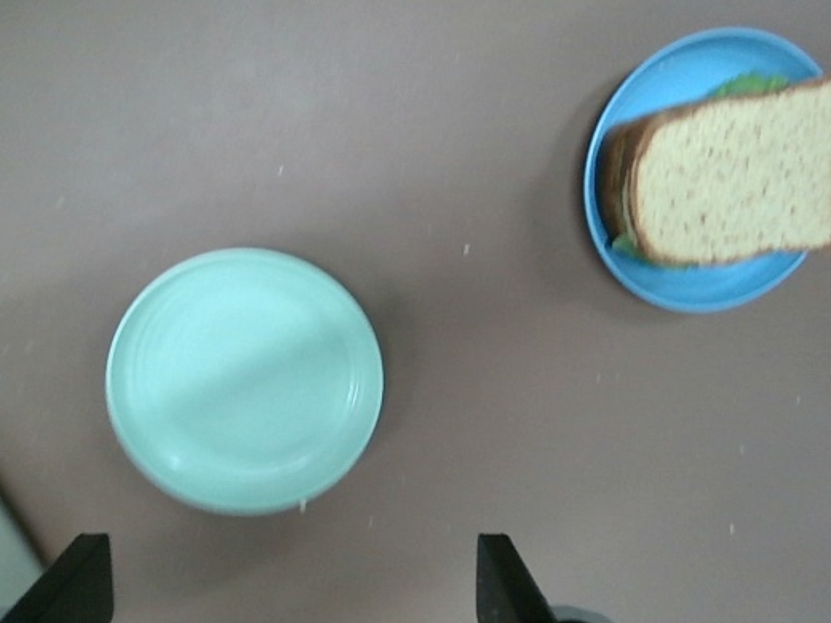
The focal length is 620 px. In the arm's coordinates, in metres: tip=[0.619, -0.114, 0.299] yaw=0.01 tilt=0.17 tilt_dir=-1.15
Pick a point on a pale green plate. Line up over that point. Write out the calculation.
Pale green plate: at (246, 373)
Going straight down, the gripper lands at: (293, 299)
Gap right in the picture ~ -0.038 m
Gap up in the picture ~ -0.056 m
Picture right, in the arm's axes = (cos(yaw), sin(yaw)) = (cos(0.01), sin(0.01)) = (1.000, 0.010)
Picture up, in the arm's axes = (-sin(yaw), cos(yaw)) = (-0.010, 1.000)
Move = gap right * picture right + gap up * picture up = -0.038 * (1.000, 0.010) + (-0.056) * (-0.010, 1.000) = (-0.037, -0.056) m
Target = tip + move = (0.619, -0.114) + (-0.037, -0.056) = (0.582, -0.170) m
Distance to move = sqrt((-0.037)**2 + (-0.056)**2) = 0.067 m
Lined up before the move (within 0.02 m)? 0.067 >= 0.02, so no
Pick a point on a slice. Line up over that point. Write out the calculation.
Slice: at (731, 178)
Going straight down, the gripper lands at: (293, 299)
Gap right in the picture ~ 0.291 m
Gap up in the picture ~ 0.082 m
Picture right, in the arm's axes = (cos(yaw), sin(yaw)) = (cos(0.01), sin(0.01)) = (1.000, 0.010)
Picture up, in the arm's axes = (-sin(yaw), cos(yaw)) = (-0.010, 1.000)
Move = gap right * picture right + gap up * picture up = 0.291 * (1.000, 0.010) + 0.082 * (-0.010, 1.000) = (0.290, 0.085) m
Target = tip + move = (0.619, -0.114) + (0.290, 0.085) = (0.909, -0.029) m
Distance to move = sqrt(0.290**2 + 0.085**2) = 0.302 m
Lined up before the move (within 0.02 m)? 0.302 >= 0.02, so no
